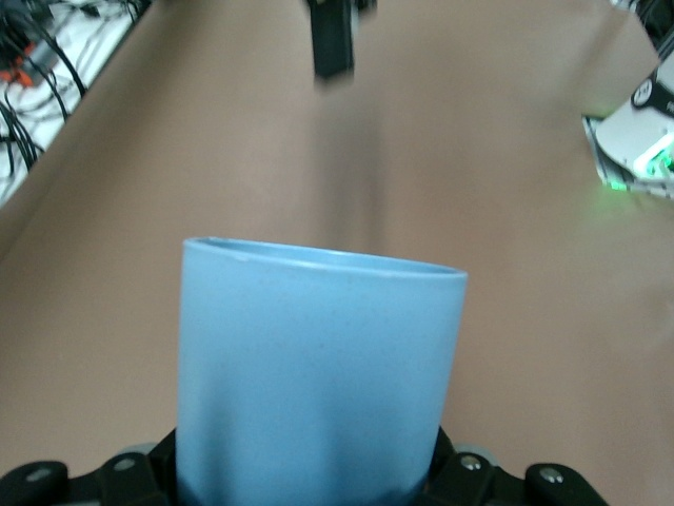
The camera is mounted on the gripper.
- From this vantage point, how far off is point (x=656, y=368) (inches)? Reply in plain English.
- I'd say 22.2 in.
- Need depth of point (x=594, y=338) from the camera. I need it in inches. Reply in plain English.
- About 22.7 in.
- Give the depth of point (x=528, y=369) relative to the camera. I need it in inches. Reply in plain English.
- I'd say 21.2 in.
- Looking at this photo, what's the depth of point (x=400, y=250) (inches)? Reply in plain English.
- About 24.1 in from the camera.
